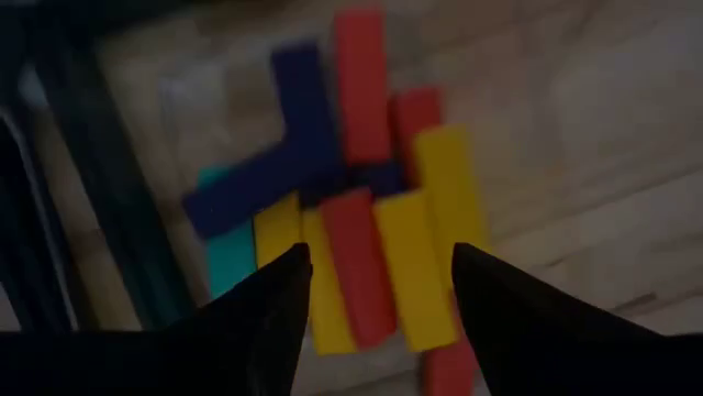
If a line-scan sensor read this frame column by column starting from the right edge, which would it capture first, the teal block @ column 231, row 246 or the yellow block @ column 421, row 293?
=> the yellow block
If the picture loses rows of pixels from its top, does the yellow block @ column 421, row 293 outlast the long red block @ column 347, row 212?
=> yes
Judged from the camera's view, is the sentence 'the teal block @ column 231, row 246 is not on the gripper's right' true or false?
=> true
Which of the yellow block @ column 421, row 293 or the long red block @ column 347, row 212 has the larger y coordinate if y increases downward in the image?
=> the yellow block
